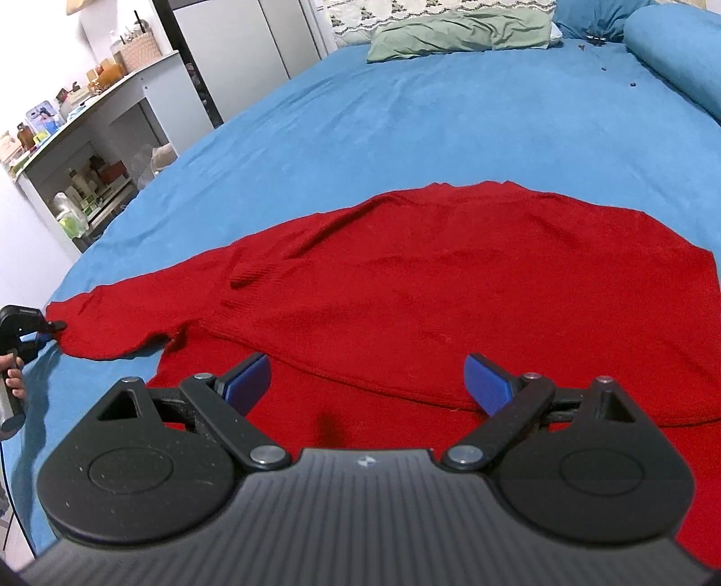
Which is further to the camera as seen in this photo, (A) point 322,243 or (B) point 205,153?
(B) point 205,153

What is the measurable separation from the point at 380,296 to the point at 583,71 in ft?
2.70

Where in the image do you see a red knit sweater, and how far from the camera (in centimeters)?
[428, 280], 22.9 centimeters

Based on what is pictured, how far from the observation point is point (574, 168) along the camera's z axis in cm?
29.0

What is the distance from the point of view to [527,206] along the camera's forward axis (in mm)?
258

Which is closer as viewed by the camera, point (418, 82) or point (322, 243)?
point (322, 243)

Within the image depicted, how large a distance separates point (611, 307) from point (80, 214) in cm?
133.7

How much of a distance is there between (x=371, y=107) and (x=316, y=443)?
61.0cm

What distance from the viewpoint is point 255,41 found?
104.5 cm

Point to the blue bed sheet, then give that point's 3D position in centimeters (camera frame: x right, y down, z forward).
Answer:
[405, 112], at (7.0, -30.3, 52.3)

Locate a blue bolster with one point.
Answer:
(676, 49)

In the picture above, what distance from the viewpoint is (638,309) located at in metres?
0.16

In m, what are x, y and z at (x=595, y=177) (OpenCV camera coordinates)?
(0.235, -0.113, 0.271)

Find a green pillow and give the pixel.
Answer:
[459,32]

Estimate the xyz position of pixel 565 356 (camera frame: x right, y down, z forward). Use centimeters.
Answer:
(11.1, 3.8, 16.1)

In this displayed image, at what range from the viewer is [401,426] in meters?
0.16

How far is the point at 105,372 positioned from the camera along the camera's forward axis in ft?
0.85

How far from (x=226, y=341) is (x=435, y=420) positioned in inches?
6.61

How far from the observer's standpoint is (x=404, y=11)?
38.13 inches

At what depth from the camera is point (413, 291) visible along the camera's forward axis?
227mm

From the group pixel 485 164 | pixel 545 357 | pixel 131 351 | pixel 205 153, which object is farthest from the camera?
pixel 205 153
